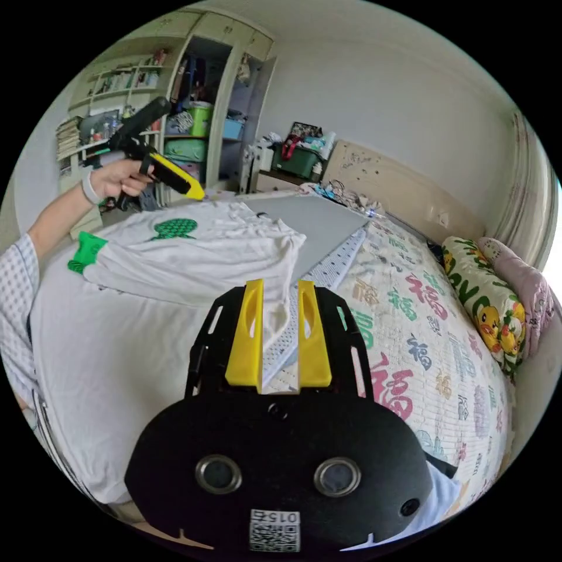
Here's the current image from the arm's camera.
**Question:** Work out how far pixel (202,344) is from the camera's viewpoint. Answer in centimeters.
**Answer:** 7.2cm

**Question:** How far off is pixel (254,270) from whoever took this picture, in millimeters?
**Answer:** 332mm

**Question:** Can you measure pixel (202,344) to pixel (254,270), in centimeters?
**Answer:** 26.7cm

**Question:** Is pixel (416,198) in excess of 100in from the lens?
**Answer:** no

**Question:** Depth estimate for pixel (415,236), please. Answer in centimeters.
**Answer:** 136.4cm

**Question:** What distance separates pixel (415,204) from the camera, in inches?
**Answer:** 54.5in

